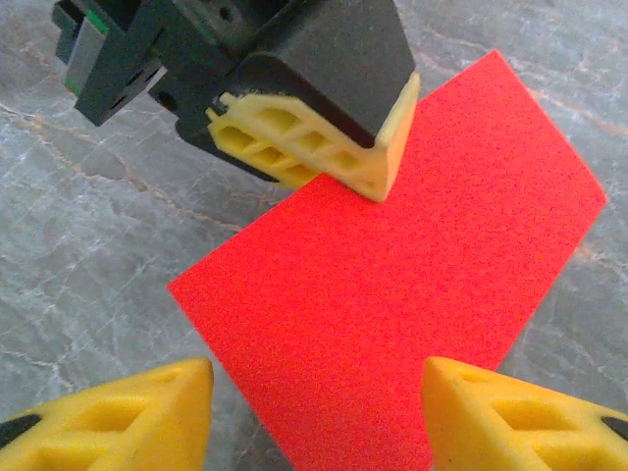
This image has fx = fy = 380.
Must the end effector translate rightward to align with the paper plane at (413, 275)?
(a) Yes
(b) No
a
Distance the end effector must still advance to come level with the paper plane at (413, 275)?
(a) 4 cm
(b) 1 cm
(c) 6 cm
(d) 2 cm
a
